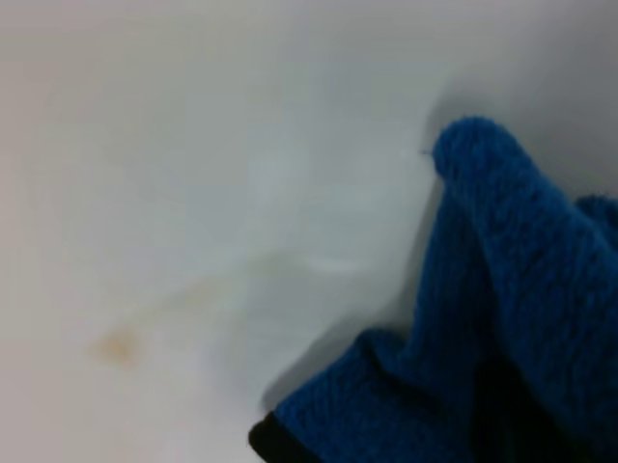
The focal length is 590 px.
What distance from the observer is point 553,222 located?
10.6cm

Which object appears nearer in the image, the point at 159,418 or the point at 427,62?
the point at 427,62

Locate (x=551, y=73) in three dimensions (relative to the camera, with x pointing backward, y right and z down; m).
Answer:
(-0.120, 0.050, -0.033)

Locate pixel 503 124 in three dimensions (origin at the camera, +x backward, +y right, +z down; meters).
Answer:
(-0.123, 0.042, -0.023)

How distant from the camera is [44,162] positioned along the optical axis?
0.14 meters

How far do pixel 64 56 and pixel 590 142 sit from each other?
11.4cm

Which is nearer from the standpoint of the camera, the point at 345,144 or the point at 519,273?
the point at 519,273

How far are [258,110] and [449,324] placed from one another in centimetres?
6.1

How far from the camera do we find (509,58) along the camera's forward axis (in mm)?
120

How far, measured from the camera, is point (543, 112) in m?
0.12

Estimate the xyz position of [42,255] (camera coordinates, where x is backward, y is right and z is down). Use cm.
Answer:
(-13.9, -6.1, 0.4)

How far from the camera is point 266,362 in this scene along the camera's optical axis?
13.8cm

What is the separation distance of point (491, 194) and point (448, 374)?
0.04m

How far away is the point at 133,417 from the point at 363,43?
0.10 metres

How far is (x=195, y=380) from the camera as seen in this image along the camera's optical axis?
14.1 centimetres

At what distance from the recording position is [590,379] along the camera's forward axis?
0.10m

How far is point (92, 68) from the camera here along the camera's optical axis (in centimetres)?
13.0

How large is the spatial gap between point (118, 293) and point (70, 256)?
14 mm

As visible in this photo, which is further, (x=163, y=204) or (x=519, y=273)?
(x=163, y=204)

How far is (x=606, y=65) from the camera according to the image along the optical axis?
0.389 ft

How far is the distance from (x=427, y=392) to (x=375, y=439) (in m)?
0.01
